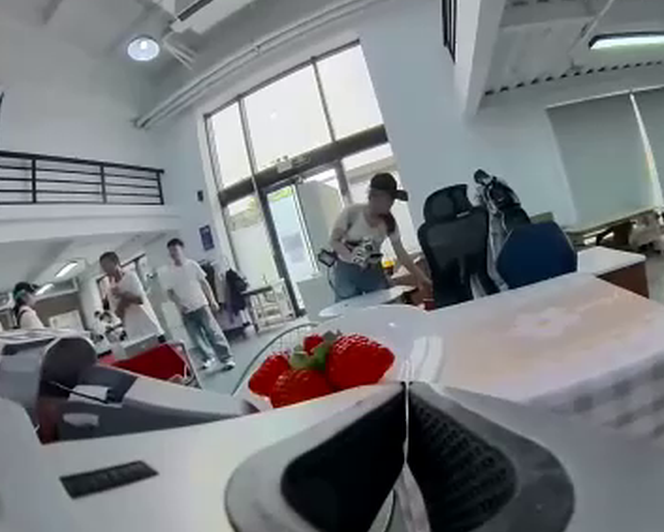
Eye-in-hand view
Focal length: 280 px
Tell me the depth offset from pixel (185,401) to the strawberries near (335,363).
A. 0.01 meters B. 0.03 meters
B

depth of pixel (275,125)
A. 3.26 meters B. 4.97 meters C. 7.56 meters D. 11.52 meters
B

Find out if pixel (395,147) is farther than 8 meters from the camera
A. No B. Yes
A

Pixel (209,31) vs pixel (463,222), which is nearer the lens?
A. pixel (463,222) B. pixel (209,31)
A

Could you check which is nearer to the camera, pixel (608,188) or pixel (228,185)?
A. pixel (608,188) B. pixel (228,185)
A

